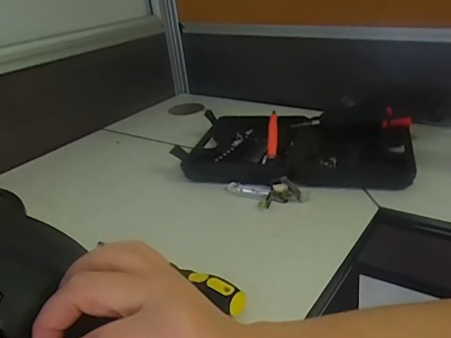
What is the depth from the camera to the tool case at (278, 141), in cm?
69.2
